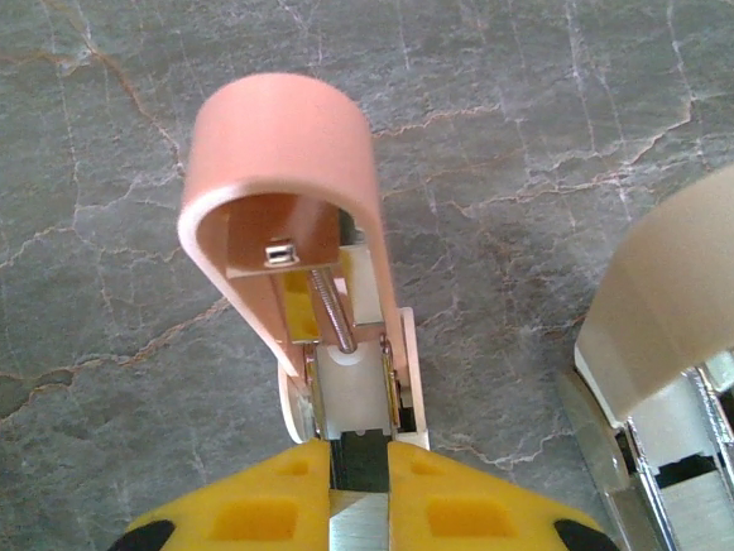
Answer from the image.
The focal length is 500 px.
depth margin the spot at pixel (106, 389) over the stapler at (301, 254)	0.060 metres
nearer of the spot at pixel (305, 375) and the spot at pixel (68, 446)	the spot at pixel (305, 375)
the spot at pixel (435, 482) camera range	0.074 metres
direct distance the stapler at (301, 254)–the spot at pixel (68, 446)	0.103 metres
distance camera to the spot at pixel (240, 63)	0.116 metres
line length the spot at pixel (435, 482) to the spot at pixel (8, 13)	0.144 metres
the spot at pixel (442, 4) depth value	0.112 metres
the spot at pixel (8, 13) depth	0.120 metres
